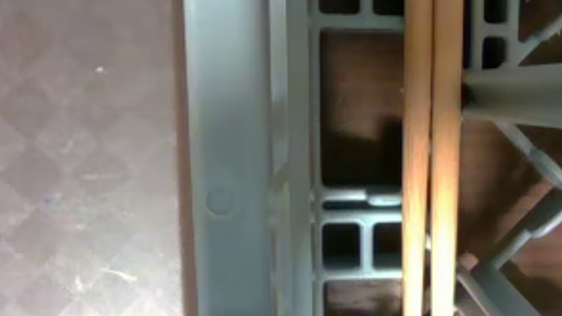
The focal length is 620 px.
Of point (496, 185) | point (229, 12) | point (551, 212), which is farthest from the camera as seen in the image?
point (496, 185)

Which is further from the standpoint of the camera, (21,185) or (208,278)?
(21,185)

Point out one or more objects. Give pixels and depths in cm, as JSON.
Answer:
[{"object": "grey dishwasher rack", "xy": [231, 143], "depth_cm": 8.2}]

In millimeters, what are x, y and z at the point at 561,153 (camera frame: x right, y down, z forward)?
(80, -2, 167)

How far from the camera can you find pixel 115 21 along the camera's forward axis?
178mm

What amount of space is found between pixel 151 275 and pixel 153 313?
1.1cm

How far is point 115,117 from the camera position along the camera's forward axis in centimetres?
18.1

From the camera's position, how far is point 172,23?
0.582ft

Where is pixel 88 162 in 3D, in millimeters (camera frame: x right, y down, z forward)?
(-51, 2, 183)

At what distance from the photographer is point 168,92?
7.06 inches

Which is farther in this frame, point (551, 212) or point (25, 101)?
point (25, 101)

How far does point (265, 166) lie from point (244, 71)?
1.2 centimetres

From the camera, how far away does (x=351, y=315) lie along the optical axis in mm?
185

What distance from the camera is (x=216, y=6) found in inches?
3.14

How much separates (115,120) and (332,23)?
6.6 cm

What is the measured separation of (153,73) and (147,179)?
0.029 meters

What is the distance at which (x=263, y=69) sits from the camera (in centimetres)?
8.1

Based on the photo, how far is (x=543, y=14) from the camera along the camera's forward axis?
6.24 inches
